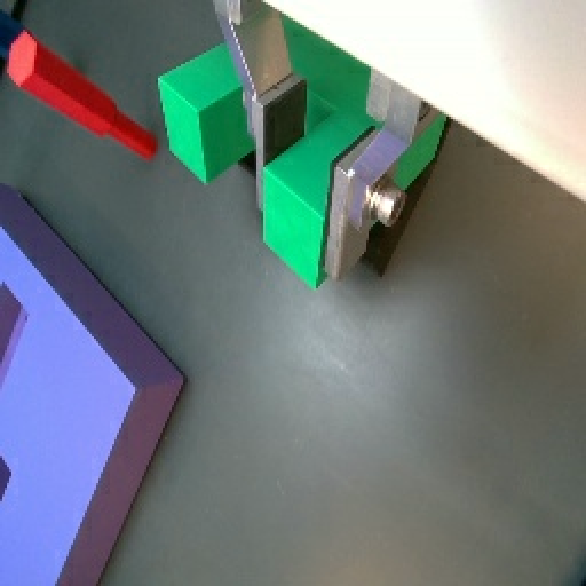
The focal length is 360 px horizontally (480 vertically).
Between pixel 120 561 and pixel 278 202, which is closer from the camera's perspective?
pixel 278 202

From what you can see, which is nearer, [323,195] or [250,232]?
[323,195]

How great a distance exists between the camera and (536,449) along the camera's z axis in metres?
0.190

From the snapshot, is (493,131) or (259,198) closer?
(493,131)

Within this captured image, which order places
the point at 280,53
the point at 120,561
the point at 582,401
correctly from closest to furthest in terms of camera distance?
the point at 280,53 < the point at 582,401 < the point at 120,561

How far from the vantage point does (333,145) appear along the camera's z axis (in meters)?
0.153

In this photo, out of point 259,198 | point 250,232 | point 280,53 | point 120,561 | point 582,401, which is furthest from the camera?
point 120,561

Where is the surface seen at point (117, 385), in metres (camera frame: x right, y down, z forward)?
(-0.102, 0.041, 0.216)

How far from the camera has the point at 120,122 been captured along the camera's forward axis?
0.811ft

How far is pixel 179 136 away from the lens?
18.3 centimetres

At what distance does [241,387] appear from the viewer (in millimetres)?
249

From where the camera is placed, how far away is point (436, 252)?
21.2 cm

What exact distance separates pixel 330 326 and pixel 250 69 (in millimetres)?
134

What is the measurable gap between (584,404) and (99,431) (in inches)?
10.76

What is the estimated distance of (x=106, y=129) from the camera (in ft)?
0.783

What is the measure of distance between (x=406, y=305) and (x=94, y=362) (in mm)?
194

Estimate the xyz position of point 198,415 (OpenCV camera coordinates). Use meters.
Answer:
(-0.064, 0.065, 0.259)

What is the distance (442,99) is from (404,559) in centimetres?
20.4

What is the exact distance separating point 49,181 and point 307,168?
28.9 centimetres

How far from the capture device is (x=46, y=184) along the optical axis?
323 millimetres

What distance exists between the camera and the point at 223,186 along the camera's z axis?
0.858ft

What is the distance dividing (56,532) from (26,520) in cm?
2.7

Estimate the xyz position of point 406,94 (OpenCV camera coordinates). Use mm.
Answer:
(34, -43, 101)
